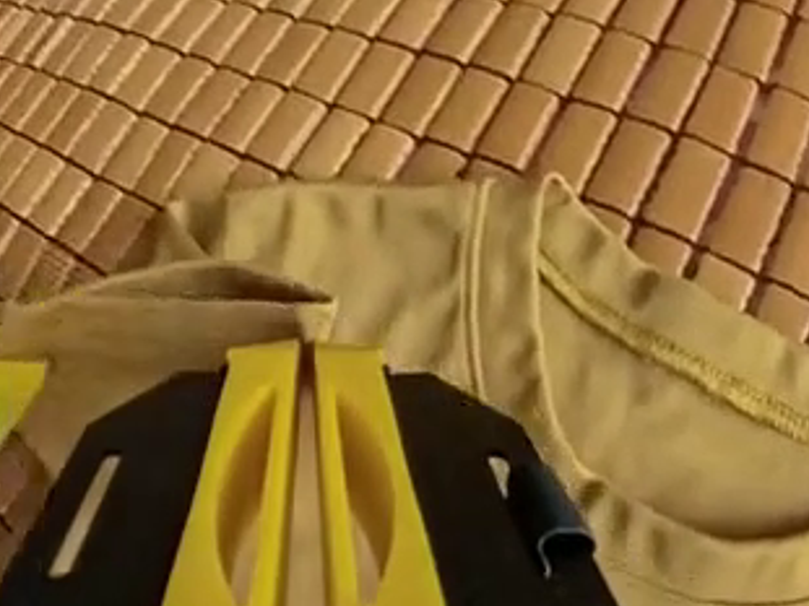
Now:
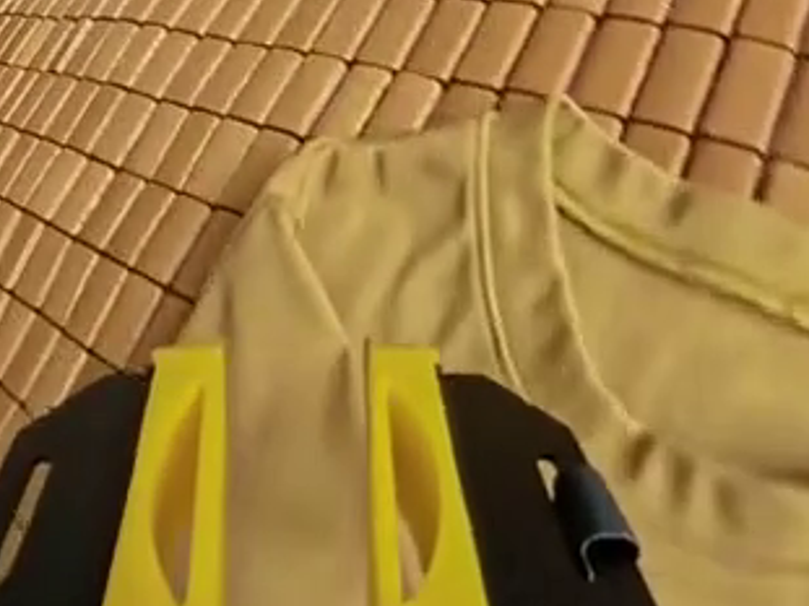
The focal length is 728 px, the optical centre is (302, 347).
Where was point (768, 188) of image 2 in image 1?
[696, 276]
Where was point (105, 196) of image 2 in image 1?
[82, 202]
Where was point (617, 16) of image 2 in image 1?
[580, 100]
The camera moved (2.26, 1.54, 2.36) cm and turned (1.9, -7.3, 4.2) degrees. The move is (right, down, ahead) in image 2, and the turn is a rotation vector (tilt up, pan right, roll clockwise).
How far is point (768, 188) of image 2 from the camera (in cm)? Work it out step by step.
Same point in image 1: (696, 276)
Lens distortion: too large to triangulate
Depth ≈ 15.9 cm
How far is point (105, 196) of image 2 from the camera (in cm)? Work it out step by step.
Same point in image 1: (82, 202)
Lens distortion: small
Corrected for the turn = (82, 202) rotated by (-1.9, 7.3, -4.2) degrees = (172, 243)
Disparity in x = 172 - 105 = 67 px
Pixels from centre = 172 - 302 = -130 px
Depth = (focal length · move right - pixels from centre · move ahead) / disparity = (728 · 2.26 - (-130) · 2.36) / 67 = (1645.28 - (-306.8)) / 67 = 1952.08 / 67 = 29.1 cm
